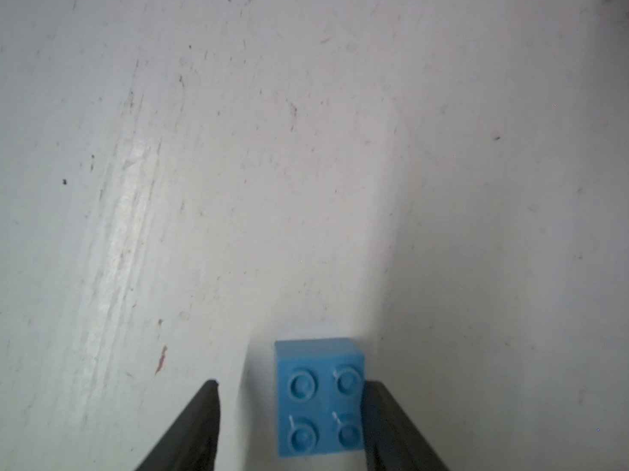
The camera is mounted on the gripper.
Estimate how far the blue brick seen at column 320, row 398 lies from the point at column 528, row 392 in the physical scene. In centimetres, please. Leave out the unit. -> 10.6
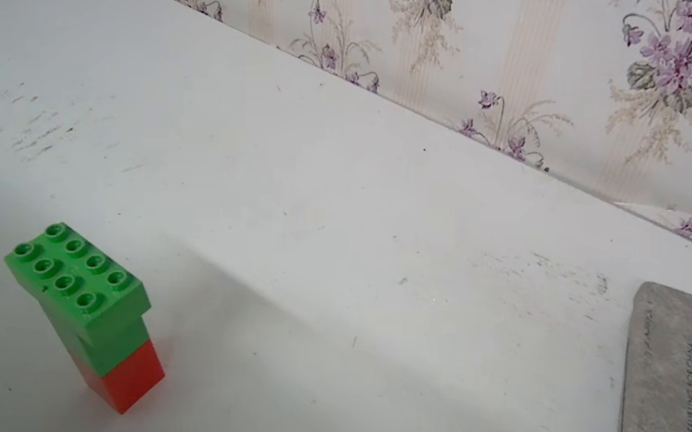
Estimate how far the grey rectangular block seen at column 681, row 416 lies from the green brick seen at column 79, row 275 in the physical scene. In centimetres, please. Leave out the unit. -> 33.7
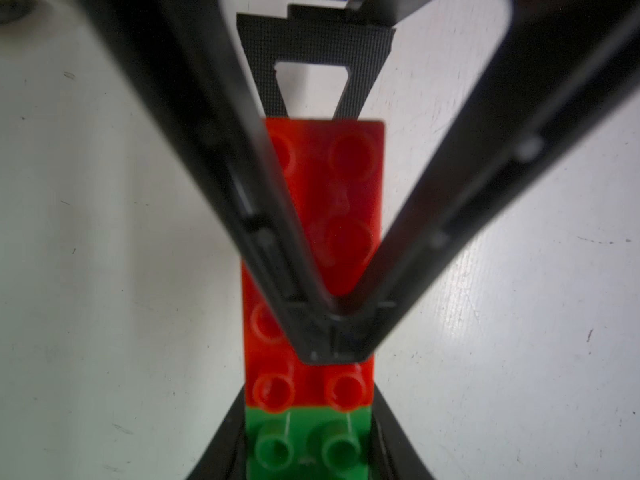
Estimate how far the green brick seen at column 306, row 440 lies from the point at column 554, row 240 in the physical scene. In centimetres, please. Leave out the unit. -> 22.4
